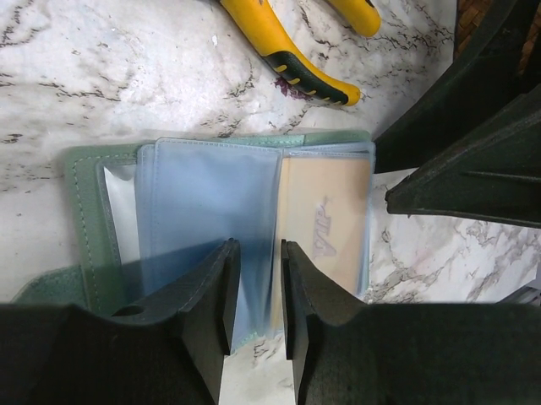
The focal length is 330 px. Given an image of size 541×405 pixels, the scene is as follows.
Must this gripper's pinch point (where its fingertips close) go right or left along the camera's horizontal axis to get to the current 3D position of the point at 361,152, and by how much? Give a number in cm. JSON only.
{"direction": "right", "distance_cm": 6.0}

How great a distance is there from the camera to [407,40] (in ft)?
0.702

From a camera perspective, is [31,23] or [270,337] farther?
[270,337]

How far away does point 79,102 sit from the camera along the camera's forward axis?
0.108 m

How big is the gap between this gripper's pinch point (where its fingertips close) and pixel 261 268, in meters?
0.022

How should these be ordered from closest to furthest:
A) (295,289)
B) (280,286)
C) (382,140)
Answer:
(295,289)
(280,286)
(382,140)

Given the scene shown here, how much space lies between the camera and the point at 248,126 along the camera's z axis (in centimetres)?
15.1

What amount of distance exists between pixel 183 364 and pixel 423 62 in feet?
0.807

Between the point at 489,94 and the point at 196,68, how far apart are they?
0.156 m

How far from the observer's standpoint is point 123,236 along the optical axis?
0.124 metres

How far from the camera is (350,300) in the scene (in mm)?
81

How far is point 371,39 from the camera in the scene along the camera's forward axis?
0.631 ft

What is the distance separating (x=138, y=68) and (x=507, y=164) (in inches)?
6.27

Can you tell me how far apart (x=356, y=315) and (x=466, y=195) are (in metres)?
0.148

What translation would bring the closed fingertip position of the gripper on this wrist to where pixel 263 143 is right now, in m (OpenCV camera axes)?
(0.002, -0.049, 0.008)

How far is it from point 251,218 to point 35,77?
97mm

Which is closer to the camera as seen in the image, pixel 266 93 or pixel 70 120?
pixel 70 120

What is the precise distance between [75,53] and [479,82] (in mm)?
188

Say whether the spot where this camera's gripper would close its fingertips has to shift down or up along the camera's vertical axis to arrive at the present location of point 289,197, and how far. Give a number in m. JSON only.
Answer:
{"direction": "up", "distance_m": 0.023}

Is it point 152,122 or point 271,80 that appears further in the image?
point 271,80

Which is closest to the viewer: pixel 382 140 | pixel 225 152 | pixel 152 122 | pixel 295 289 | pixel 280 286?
pixel 295 289

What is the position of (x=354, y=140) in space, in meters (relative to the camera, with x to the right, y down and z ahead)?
(0.049, -0.040, 0.198)

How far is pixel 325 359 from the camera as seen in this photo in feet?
0.172

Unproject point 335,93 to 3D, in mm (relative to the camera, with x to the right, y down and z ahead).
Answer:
(30, -55, 160)

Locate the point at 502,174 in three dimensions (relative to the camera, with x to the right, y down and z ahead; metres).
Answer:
(0.104, -0.015, 0.148)

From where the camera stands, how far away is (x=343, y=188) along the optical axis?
0.647 ft

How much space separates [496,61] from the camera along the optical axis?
16.9 cm
